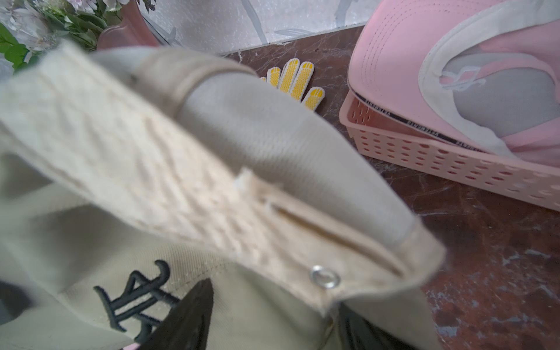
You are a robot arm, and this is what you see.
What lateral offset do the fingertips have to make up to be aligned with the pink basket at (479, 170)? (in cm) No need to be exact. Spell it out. Right by nineteen centimetres
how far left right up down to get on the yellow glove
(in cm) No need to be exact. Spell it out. Right by three centimetres; up by seven centimetres
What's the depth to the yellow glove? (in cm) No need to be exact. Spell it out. Thirty-nine centimetres
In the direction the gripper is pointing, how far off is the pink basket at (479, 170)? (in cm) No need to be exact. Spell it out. Ten centimetres
